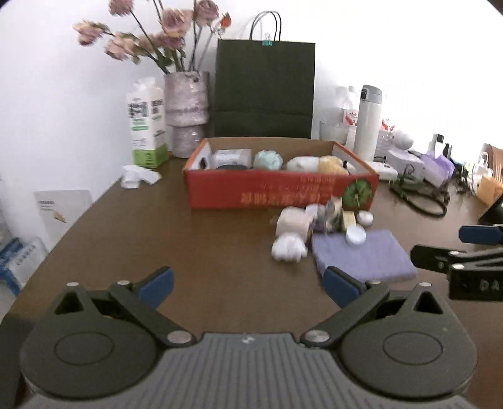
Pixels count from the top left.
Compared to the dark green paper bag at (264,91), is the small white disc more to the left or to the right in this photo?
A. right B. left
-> A.
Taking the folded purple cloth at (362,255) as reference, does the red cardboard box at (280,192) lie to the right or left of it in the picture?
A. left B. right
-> A.
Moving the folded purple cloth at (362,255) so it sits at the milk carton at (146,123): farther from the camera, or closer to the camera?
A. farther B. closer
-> A.
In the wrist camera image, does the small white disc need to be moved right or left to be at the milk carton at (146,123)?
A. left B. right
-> A.
